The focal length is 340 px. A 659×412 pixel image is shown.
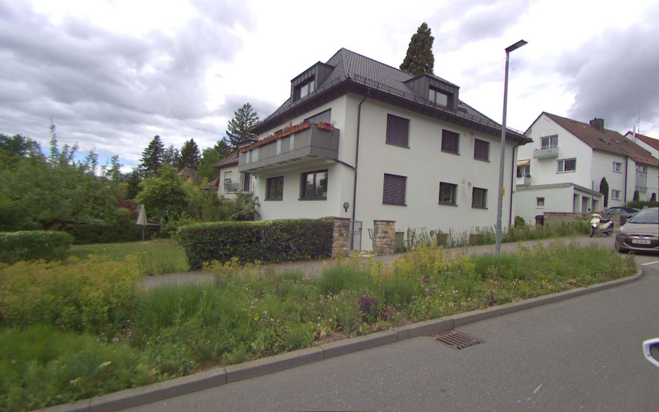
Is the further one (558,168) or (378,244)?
(558,168)

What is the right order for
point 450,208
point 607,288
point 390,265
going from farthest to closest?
1. point 450,208
2. point 607,288
3. point 390,265

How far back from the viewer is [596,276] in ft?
22.9

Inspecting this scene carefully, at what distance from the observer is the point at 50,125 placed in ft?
36.2

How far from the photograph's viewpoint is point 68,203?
9927 millimetres

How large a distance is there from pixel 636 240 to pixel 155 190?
78.6 ft

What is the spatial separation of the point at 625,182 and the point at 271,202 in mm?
37216

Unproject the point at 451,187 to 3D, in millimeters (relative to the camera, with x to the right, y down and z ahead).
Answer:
(6799, -1120, 19223)

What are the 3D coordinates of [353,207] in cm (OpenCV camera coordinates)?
(97, -5, 1527)

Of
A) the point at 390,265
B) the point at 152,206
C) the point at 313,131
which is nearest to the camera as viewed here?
the point at 390,265

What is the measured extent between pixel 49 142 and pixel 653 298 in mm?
15892

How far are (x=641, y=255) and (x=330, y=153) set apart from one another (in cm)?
1114

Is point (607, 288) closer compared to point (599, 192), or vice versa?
point (607, 288)

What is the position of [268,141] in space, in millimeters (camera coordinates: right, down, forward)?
(-3397, -3457, 18094)

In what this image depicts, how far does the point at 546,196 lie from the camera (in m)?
24.9

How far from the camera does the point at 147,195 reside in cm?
2198

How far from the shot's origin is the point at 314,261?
953 centimetres

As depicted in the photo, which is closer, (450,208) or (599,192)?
(450,208)

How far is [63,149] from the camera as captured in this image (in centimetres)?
1052

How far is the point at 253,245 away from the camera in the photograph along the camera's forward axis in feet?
30.8

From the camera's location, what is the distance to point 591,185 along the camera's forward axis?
110 ft

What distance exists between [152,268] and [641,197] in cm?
3971

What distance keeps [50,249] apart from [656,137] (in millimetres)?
71808
